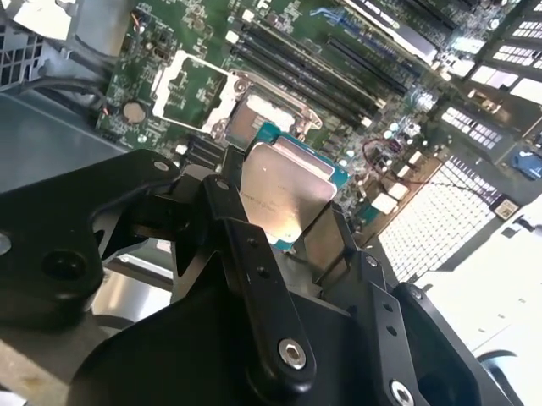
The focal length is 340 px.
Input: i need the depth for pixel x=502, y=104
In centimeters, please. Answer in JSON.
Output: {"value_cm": 26.0}
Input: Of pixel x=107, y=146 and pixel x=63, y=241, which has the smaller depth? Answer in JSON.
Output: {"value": "pixel x=63, y=241"}
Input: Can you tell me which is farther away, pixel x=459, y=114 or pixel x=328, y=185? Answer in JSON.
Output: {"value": "pixel x=459, y=114"}
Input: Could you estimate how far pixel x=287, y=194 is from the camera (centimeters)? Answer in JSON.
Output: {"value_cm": 14.1}
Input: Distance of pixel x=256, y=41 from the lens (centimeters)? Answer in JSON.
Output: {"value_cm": 29.4}
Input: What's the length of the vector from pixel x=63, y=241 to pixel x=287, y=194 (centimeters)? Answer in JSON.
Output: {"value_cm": 9.0}
